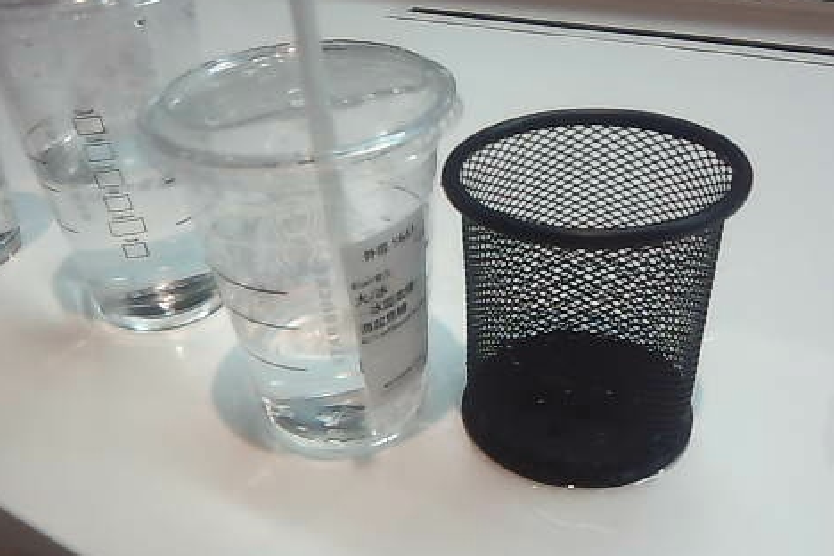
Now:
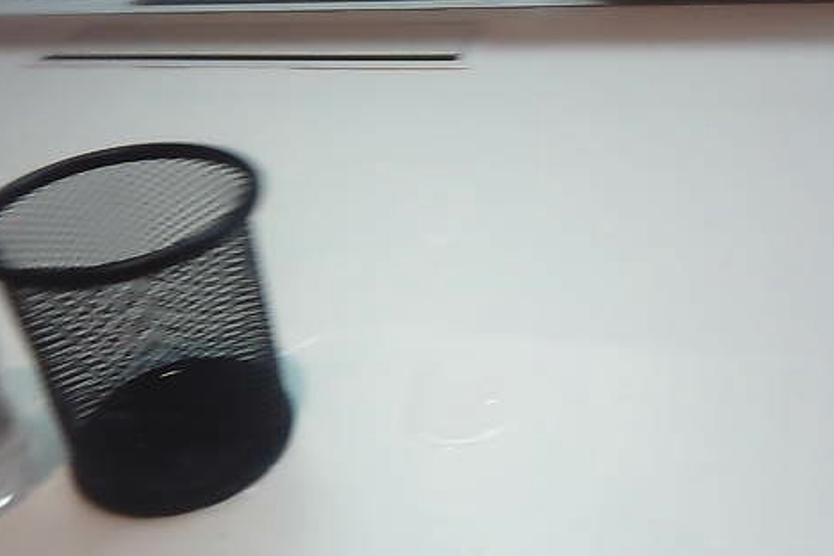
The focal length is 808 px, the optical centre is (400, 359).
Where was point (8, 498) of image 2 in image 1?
[406, 425]
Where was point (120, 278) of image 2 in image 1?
[614, 245]
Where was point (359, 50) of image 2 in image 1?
[740, 35]
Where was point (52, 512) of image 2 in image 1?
[445, 450]
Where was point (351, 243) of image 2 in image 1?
[744, 240]
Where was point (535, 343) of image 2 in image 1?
out of view
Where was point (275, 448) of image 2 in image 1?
[677, 448]
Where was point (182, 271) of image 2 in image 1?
[672, 248]
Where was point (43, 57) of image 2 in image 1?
[410, 10]
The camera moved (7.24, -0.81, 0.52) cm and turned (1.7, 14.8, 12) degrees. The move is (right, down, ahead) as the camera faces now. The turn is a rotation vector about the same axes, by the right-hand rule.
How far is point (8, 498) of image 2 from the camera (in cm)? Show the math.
Match in image 1: (406, 425)
Lens distortion: small
Without the rotation = (406, 425) rotated by (-1.7, -14.8, -12) degrees = (211, 471)
Shift in x = 211 - 8 = 203 px
Pixels from centre = 211 - 400 = -189 px
Depth = (focal length × move right - pixels from centre × move ahead) / shift = (808 × 7.24 - (-189) × 0.52) / 203 = (5849.92 - (-98.28)) / 203 = 5948.2 / 203 = 29.3 cm
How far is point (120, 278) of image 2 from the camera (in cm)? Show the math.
Match in image 1: (614, 245)
Lens distortion: small
Without the rotation = (614, 245) rotated by (-1.7, -14.8, -12) degrees = (377, 253)
Shift in x = 377 - 120 = 257 px
Pixels from centre = 377 - 400 = -23 px
Depth = (focal length × move right - pixels from centre × move ahead) / shift = (808 × 7.24 - (-23) × 0.52) / 257 = (5849.92 - (-11.96)) / 257 = 5861.88 / 257 = 22.8 cm
